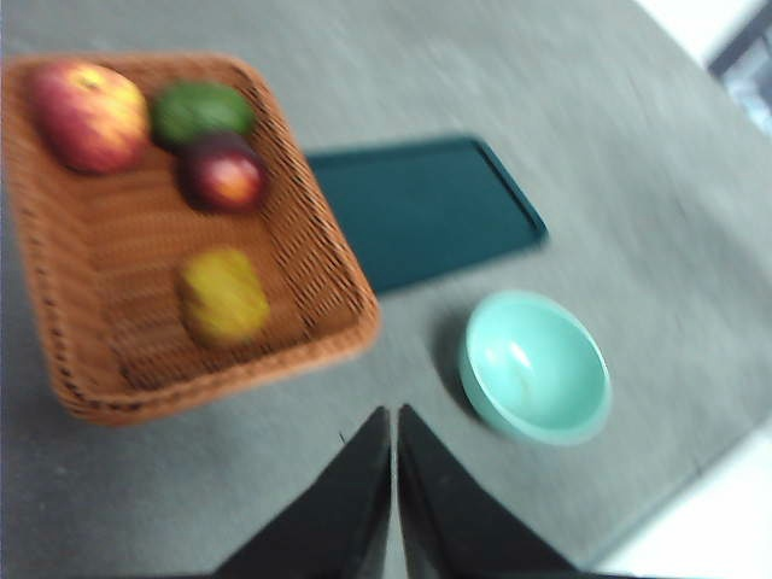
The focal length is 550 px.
### With the camera at the origin and axes x right, y forward, z up, what are the coordinates of the apple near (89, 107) in centimetres?
-20.8, 37.5, 12.4

